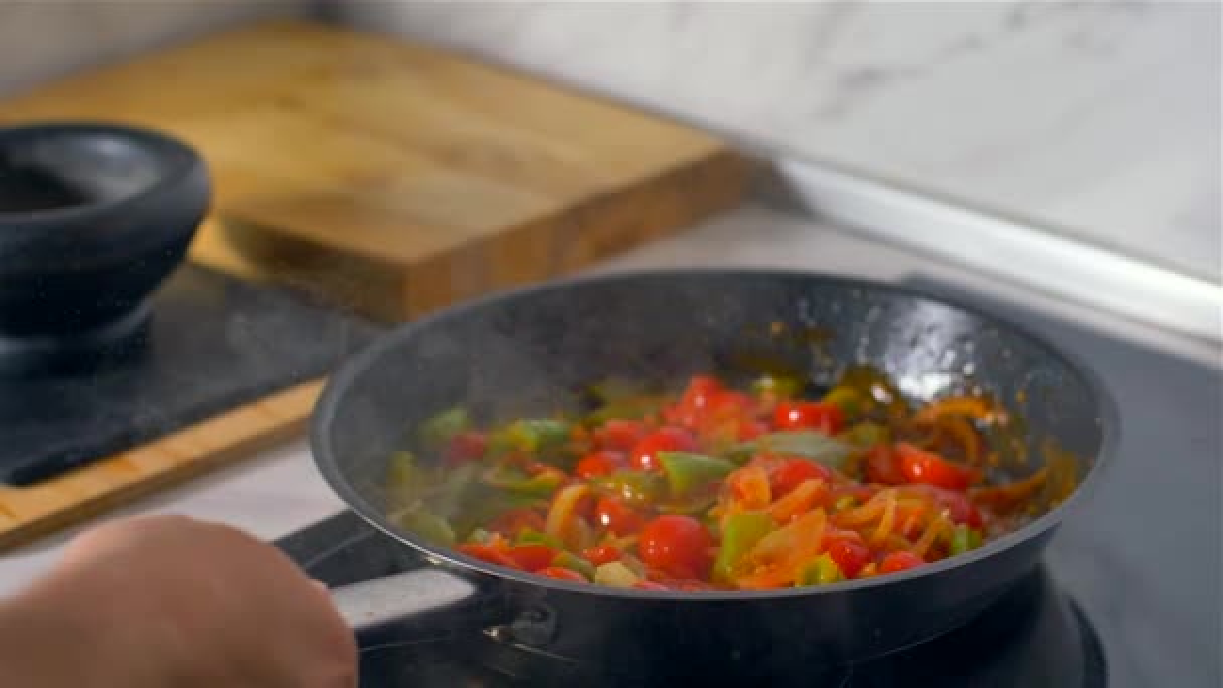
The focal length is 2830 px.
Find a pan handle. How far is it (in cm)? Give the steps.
Location: (413, 606)
Endpoints: (340, 612), (499, 604)
Size in the image = sqrt((499 - 340)^2 + (612 - 604)^2) = 159 px
Actual size: about 4.8 cm
Distance from the camera = focal length * actual size / size in the image = 2830 * 4.8 / 159 = 85.4 cm
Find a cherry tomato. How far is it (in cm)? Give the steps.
Location: (932, 467)
Endpoints: (896, 455), (972, 481)
Size in the image = sqrt((972 - 896)^2 + (481 - 455)^2) = 80 px
Actual size: about 2.8 cm
Distance from the camera = focal length * actual size / size in the image = 2830 * 2.8 / 80 = 99.0 cm
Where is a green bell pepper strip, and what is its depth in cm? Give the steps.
Location: (797, 447)
Endpoints: (733, 447), (851, 449)
Size in the image = sqrt((851 - 733)^2 + (449 - 447)^2) = 118 px
Actual size: about 4.2 cm
Distance from the camera = focal length * actual size / size in the image = 2830 * 4.2 / 118 = 100.7 cm
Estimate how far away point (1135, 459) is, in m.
1.054
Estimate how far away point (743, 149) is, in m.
1.295
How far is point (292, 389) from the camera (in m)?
1.093
